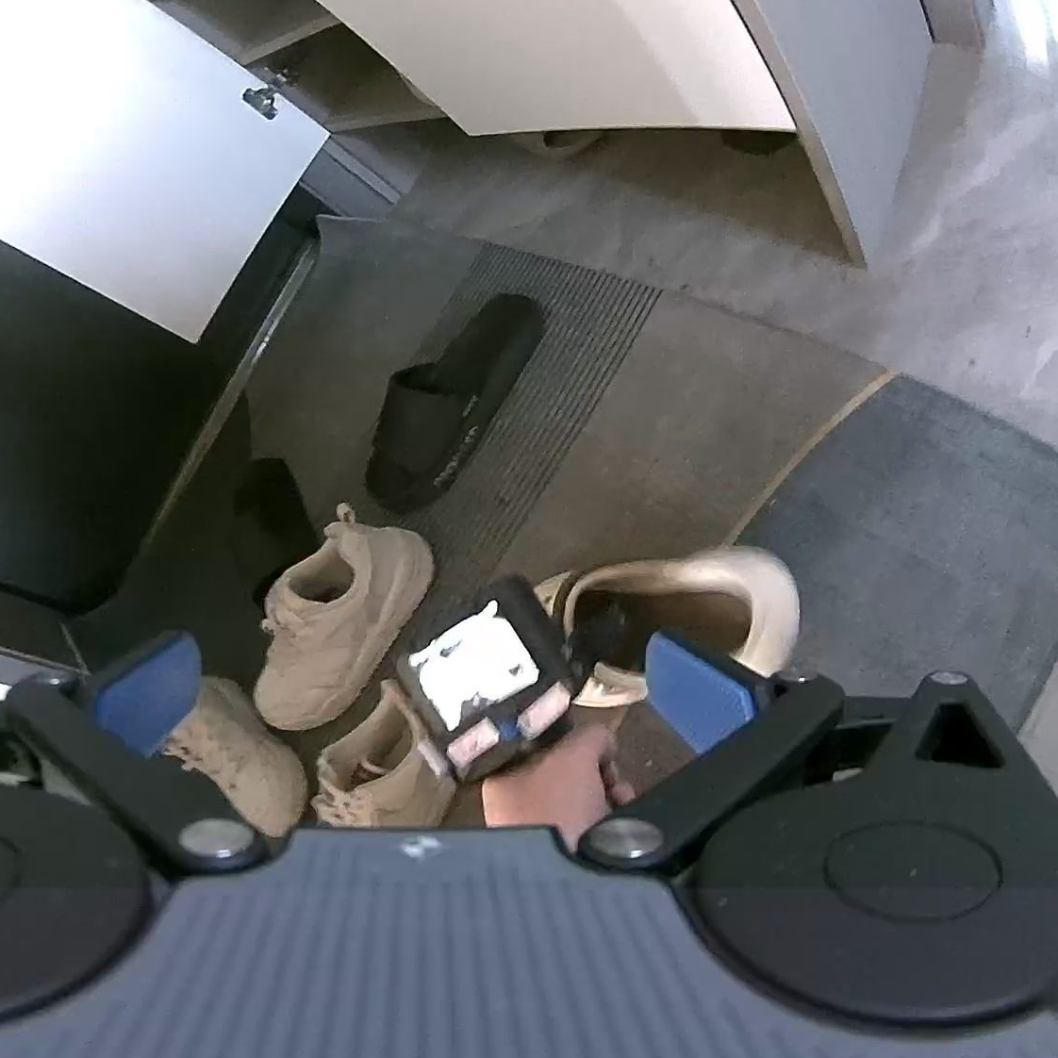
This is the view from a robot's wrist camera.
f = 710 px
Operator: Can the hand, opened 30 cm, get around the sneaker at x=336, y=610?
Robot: Yes
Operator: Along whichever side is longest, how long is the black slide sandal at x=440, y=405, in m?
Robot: Around 0.283 m, longest side.
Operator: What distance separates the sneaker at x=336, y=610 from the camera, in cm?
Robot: Its depth is about 69.9 cm.
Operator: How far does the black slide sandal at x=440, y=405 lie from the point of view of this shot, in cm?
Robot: Roughly 75.0 cm.
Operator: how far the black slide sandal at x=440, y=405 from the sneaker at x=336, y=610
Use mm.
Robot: Somewhere around 242 mm.
